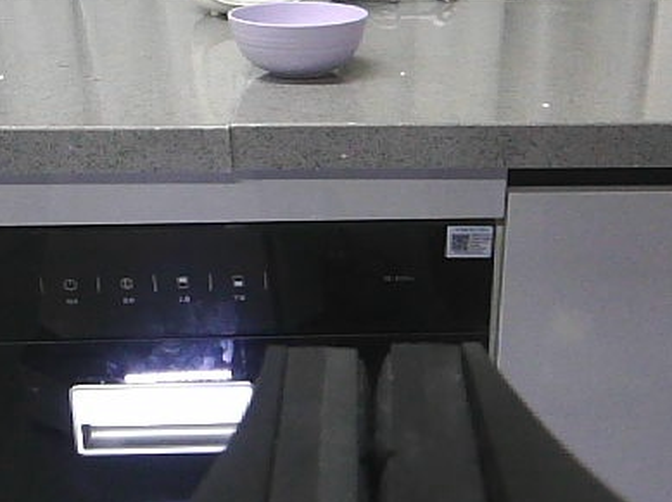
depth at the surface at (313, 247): 73.5 centimeters
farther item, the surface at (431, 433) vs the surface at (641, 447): the surface at (641, 447)
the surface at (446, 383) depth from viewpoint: 10.3 centimeters
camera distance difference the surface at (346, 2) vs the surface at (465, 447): 113.4 centimeters
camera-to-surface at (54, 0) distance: 123.4 centimeters
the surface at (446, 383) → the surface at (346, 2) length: 118.6 centimeters
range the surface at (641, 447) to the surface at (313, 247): 37.0 centimeters
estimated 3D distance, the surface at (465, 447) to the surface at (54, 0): 127.5 centimeters
